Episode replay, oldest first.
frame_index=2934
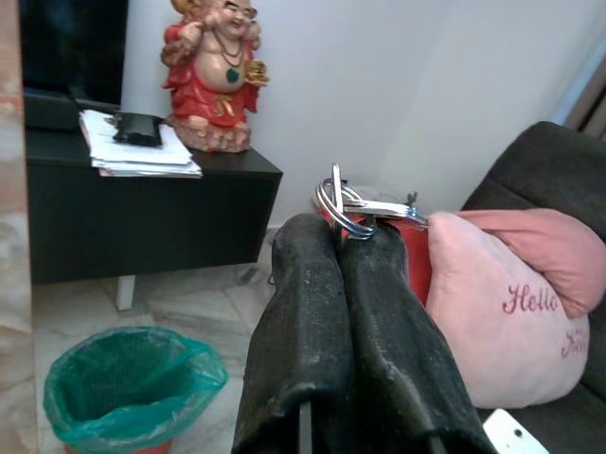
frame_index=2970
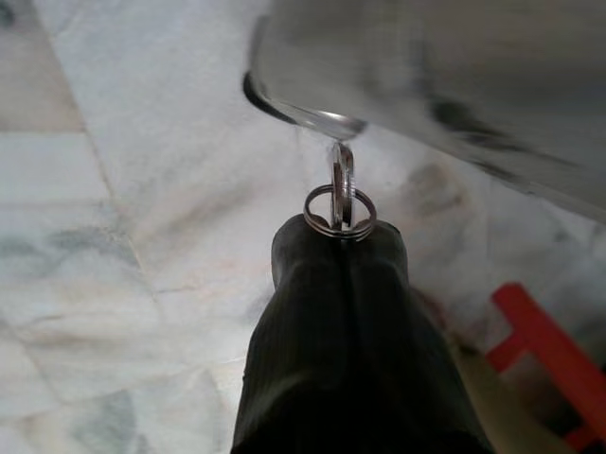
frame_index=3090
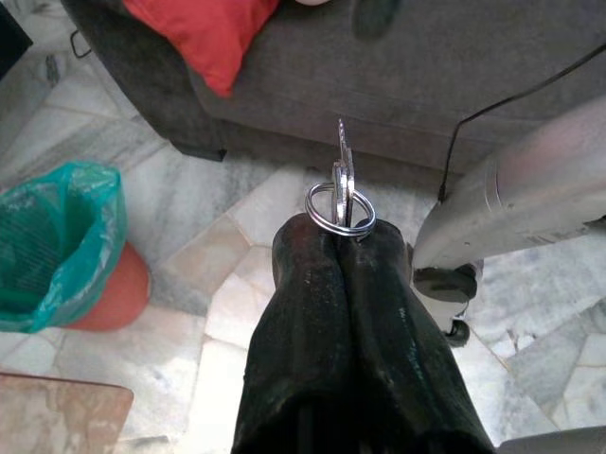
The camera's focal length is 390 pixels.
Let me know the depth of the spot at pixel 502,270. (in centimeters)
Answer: approximately 87.9cm
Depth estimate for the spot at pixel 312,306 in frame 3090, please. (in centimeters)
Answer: approximately 6.5cm
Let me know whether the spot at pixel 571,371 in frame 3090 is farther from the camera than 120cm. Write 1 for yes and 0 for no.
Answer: 0
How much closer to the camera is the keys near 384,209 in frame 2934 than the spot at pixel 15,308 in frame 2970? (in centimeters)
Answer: 59.8cm
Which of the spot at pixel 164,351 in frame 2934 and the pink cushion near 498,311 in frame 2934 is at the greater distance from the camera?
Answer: the spot at pixel 164,351 in frame 2934
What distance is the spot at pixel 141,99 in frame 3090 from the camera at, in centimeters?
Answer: approximately 84.4cm
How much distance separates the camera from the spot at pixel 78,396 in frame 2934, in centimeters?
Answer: approximately 76.9cm
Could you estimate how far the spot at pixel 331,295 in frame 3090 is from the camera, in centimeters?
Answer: approximately 6.7cm
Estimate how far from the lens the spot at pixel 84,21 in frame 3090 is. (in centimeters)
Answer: approximately 67.6cm
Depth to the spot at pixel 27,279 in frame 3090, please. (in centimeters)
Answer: approximately 74.4cm
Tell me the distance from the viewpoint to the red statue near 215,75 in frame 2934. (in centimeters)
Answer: approximately 113.2cm
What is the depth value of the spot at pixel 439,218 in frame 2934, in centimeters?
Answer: approximately 76.3cm
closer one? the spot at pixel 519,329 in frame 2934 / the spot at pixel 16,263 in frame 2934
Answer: the spot at pixel 16,263 in frame 2934
